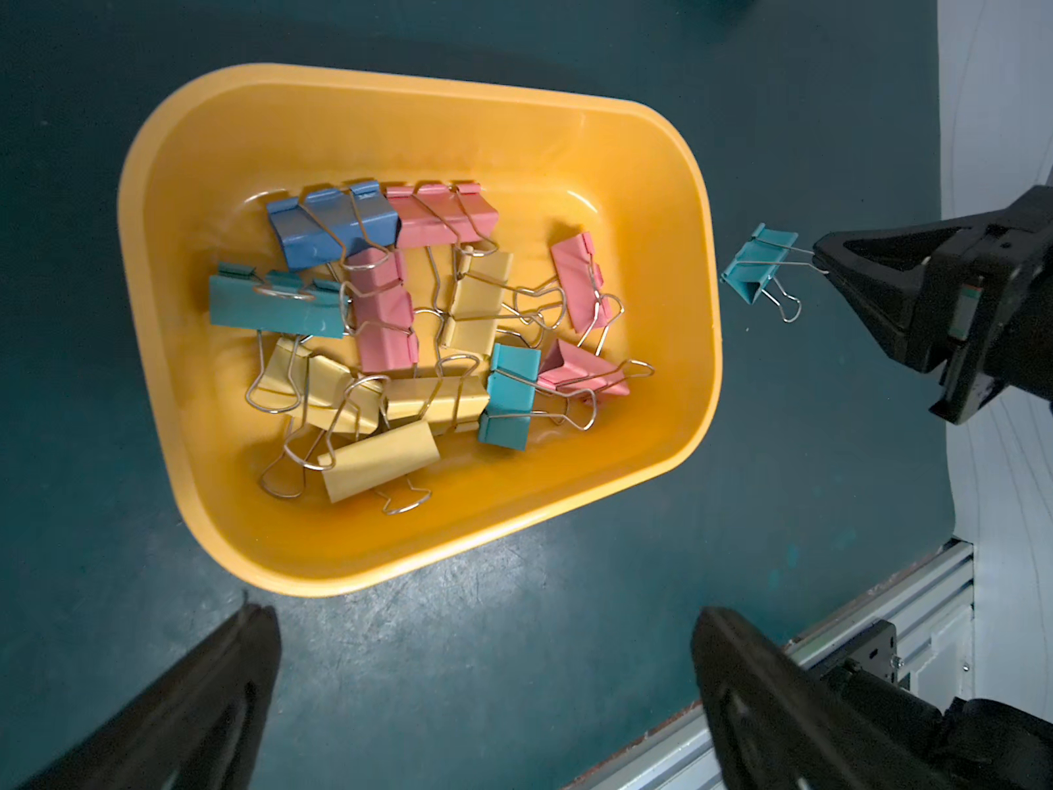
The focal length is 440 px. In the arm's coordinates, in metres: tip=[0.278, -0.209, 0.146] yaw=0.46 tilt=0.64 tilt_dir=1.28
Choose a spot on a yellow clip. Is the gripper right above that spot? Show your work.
Yellow clip: at (385, 456)
Where the gripper would land: (381, 510)
Gap right in the picture ≈ 0.004 m
Gap up in the picture ≈ 0.019 m
Picture right, in the arm's axes = (cos(yaw), sin(yaw)) = (cos(0.46), sin(0.46)) = (0.896, 0.444)
Picture up, in the arm's axes = (-sin(yaw), cos(yaw)) = (-0.444, 0.896)
Move = gap right × picture right + gap up × picture up = 0.004 × (0.896, 0.444) + 0.019 × (-0.444, 0.896) = (-0.005, 0.019) m
Target = tip + move = (0.278, -0.209) + (-0.005, 0.019) = (0.273, -0.190) m
Length of the move = √((-0.005)² + 0.019²) = 0.01965 m
Lined up (within 0.02 m)? 0.01965 < 0.02, so yes
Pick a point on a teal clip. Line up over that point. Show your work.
Teal clip: at (285, 305)
Where the gripper would land: (381, 510)
Gap right in the picture ≈ -0.035 m
Gap up in the picture ≈ 0.079 m
Picture right, in the arm's axes = (cos(yaw), sin(yaw)) = (cos(0.46), sin(0.46)) = (0.896, 0.444)
Picture up, in the arm's axes = (-sin(yaw), cos(yaw)) = (-0.444, 0.896)
Move = gap right × picture right + gap up × picture up = -0.035 × (0.896, 0.444) + 0.079 × (-0.444, 0.896) = (-0.066, 0.055) m
Target = tip + move = (0.278, -0.209) + (-0.066, 0.055) = (0.212, -0.154) m
Length of the move = √((-0.066)² + 0.055²) = 0.086 m
Already lined up (within 0.02 m)? 0.086 ≥ 0.02, so no
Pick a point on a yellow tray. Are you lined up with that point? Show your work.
Yellow tray: at (579, 162)
Where the gripper would land: (381, 510)
Gap right in the picture ≈ 0.108 m
Gap up in the picture ≈ 0.156 m
Picture right, in the arm's axes = (cos(yaw), sin(yaw)) = (cos(0.46), sin(0.46)) = (0.896, 0.444)
Picture up, in the arm's axes = (-sin(yaw), cos(yaw)) = (-0.444, 0.896)
Move = gap right × picture right + gap up × picture up = 0.108 × (0.896, 0.444) + 0.156 × (-0.444, 0.896) = (0.028, 0.188) m
Target = tip + move = (0.278, -0.209) + (0.028, 0.188) = (0.306, -0.021) m
Length of the move = √(0.028² + 0.188²) = 0.190 m
Lined up (within 0.02 m)? 0.190 ≥ 0.02, so no
